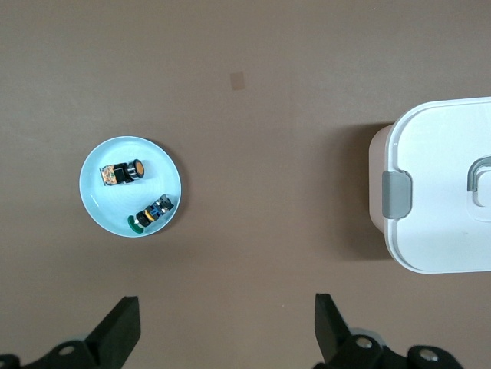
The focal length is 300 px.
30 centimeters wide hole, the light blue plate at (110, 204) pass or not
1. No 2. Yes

2

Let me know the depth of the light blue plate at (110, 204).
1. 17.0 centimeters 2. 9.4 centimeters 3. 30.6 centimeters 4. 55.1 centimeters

4

